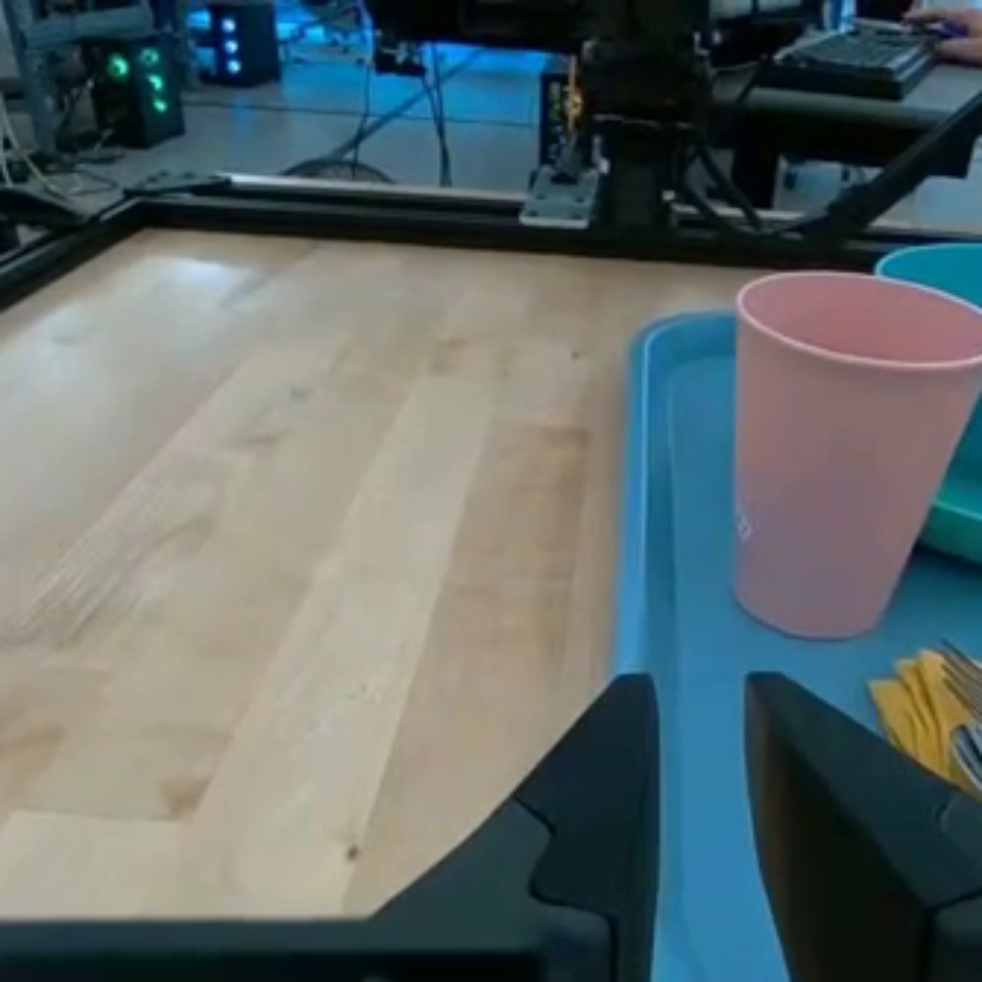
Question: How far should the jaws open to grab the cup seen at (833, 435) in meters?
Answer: 0.068 m.

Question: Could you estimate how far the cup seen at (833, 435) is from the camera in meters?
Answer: 0.289 m.

